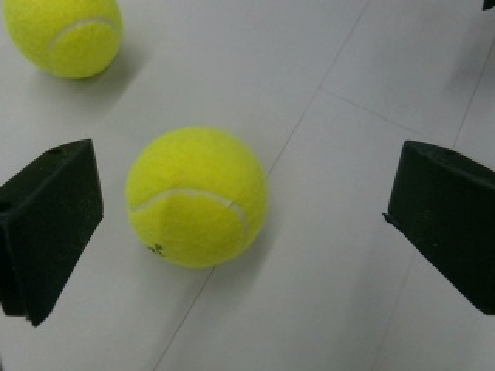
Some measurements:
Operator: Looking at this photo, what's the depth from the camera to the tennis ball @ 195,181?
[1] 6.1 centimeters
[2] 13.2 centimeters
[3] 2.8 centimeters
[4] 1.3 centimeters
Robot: 2
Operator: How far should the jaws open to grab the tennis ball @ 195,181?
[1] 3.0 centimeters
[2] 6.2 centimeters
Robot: 2
